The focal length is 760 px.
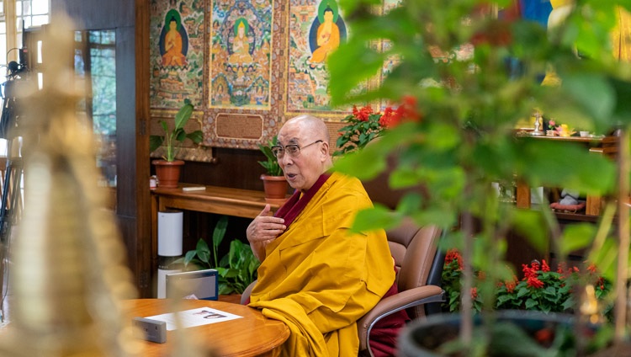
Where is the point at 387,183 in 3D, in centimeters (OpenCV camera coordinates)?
(32, 2, 341)

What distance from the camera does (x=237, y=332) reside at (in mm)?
2598

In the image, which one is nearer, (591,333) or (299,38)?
(591,333)

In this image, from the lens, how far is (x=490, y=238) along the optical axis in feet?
1.97

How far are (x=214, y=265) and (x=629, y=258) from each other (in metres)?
5.44

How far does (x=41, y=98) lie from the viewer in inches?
22.7

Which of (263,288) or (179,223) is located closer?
(263,288)

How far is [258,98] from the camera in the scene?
18.7 ft

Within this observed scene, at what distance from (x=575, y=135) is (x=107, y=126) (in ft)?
11.6

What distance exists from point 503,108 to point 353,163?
12 centimetres

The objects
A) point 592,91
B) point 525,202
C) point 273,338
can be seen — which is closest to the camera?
point 592,91

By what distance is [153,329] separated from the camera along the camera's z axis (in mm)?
2400

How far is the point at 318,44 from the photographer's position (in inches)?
210

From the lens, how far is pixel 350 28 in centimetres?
60

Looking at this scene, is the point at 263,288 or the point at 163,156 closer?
the point at 263,288

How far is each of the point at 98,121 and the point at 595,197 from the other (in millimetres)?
3814

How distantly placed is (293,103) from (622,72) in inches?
196

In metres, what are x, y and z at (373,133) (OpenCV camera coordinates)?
(0.32, -0.25, 4.24)

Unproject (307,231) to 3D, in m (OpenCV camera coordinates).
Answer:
(-0.03, 0.22, 3.14)

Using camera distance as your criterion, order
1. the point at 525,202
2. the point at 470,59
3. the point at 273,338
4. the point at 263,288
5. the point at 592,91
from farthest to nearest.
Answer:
1. the point at 525,202
2. the point at 263,288
3. the point at 273,338
4. the point at 470,59
5. the point at 592,91

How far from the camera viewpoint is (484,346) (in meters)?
0.60

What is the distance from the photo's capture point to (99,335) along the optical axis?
584 mm

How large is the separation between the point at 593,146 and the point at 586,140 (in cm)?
38
